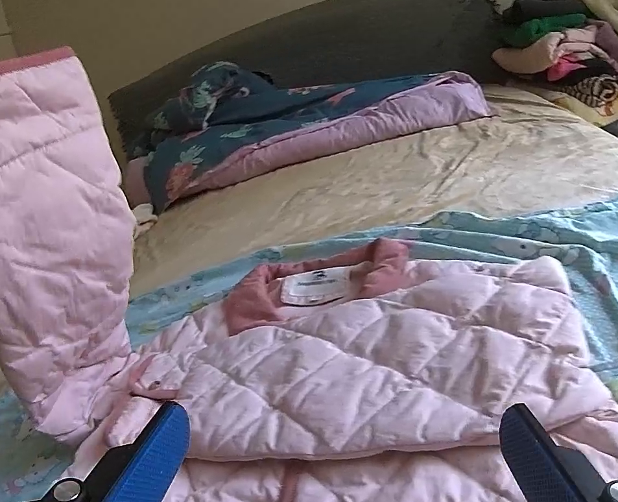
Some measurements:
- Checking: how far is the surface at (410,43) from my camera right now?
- Roughly 169.0 centimetres
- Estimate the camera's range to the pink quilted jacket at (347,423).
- Roughly 26.4 centimetres
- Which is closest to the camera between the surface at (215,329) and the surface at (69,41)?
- The surface at (215,329)
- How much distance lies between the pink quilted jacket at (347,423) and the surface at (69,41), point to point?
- Roughly 291.0 centimetres
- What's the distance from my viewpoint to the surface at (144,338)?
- Roughly 58.0 centimetres
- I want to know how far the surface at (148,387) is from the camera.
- Roughly 38.2 centimetres
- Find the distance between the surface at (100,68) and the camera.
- Roughly 213.8 centimetres
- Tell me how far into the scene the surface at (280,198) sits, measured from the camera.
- Roughly 99.9 centimetres
